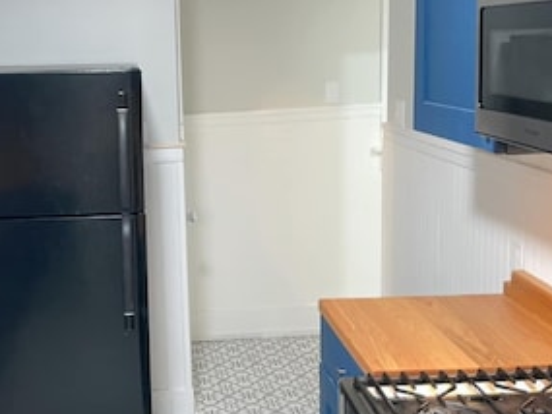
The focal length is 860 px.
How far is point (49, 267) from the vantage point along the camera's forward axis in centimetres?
273

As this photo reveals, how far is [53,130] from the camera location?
2655 millimetres

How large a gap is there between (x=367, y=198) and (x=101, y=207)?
2184 mm

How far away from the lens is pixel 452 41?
2.50 m

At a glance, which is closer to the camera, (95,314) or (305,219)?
(95,314)

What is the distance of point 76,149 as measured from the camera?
268 cm

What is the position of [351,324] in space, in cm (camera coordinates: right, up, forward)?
(19, -31, 229)

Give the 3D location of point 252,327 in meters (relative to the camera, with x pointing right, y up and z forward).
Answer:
(-0.13, -0.66, 4.72)

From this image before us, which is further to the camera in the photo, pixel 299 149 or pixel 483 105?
pixel 299 149

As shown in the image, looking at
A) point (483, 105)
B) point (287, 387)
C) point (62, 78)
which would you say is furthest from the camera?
point (287, 387)

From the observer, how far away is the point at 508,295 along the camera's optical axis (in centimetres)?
252

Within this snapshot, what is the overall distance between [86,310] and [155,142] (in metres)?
0.88

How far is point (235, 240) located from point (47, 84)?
6.87 feet

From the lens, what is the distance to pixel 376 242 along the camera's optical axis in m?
4.72

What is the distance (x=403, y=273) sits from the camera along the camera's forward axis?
3.48 metres

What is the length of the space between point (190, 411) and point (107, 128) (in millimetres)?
1491

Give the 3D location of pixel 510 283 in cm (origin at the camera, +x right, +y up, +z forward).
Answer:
(65, -22, 252)

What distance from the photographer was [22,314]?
9.00 feet

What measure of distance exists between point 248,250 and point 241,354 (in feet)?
1.83

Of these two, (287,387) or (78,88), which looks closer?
(78,88)

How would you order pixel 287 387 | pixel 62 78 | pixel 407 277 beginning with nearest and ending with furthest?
pixel 62 78
pixel 407 277
pixel 287 387

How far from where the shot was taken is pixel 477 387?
1.87 m

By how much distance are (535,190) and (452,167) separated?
557mm
